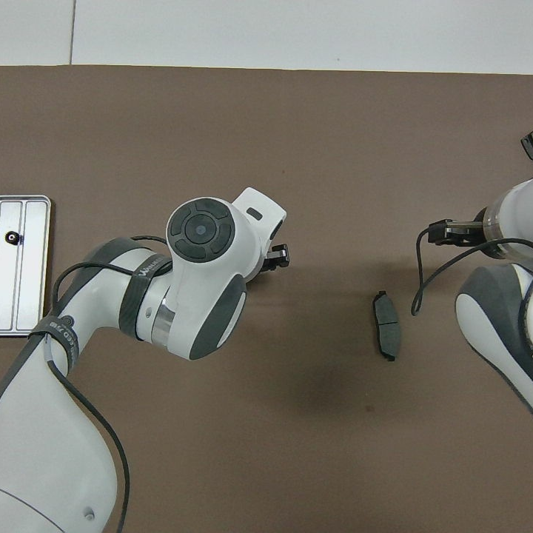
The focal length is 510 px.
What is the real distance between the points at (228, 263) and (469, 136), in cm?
60.1
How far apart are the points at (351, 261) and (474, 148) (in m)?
0.306
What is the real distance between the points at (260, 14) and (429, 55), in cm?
32.4
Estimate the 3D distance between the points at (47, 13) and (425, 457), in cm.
104.2
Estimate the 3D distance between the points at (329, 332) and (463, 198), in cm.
33.6
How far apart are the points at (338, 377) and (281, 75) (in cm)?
55.3
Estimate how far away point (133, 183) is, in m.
0.896
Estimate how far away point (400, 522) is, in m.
0.826
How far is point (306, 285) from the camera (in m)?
0.881
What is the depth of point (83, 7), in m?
0.942
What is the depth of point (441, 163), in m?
0.905
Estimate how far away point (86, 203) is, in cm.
88.9
